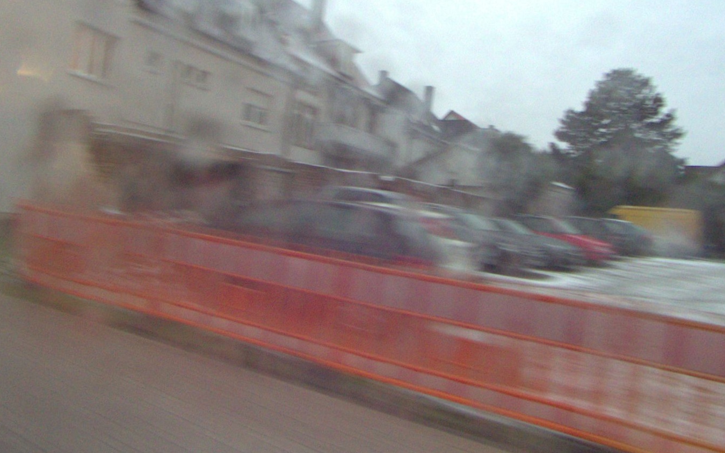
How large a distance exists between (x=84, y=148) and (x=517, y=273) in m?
10.5

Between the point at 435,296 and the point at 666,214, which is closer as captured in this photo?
the point at 435,296

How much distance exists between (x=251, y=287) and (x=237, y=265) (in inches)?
10.5

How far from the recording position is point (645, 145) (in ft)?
144

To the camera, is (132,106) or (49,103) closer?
(49,103)

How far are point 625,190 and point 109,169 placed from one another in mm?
28275

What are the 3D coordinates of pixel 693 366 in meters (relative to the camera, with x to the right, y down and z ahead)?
(2.07, 0.84, 3.38)

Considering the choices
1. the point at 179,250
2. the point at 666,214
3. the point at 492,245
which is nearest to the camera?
the point at 179,250

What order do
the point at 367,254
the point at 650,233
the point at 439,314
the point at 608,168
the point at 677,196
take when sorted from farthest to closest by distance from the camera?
the point at 608,168 → the point at 677,196 → the point at 650,233 → the point at 367,254 → the point at 439,314

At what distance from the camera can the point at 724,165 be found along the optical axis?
41563mm

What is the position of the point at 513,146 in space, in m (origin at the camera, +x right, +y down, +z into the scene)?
(6.68, -3.41, 23.72)

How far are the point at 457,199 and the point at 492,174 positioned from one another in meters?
4.01

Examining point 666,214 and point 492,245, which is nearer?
point 492,245

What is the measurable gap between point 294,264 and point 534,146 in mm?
21312

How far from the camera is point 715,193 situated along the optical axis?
90.4ft

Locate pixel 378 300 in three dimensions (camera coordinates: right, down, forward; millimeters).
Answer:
(128, 590, 4383)

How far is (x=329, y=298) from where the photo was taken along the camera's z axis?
15.3 feet

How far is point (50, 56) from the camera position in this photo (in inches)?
545

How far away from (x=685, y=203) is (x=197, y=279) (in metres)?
28.9

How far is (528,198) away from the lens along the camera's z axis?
2437 centimetres

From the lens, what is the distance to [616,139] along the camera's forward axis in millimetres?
45934

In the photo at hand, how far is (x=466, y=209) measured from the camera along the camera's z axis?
21994mm

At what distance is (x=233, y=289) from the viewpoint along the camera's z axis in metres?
5.04
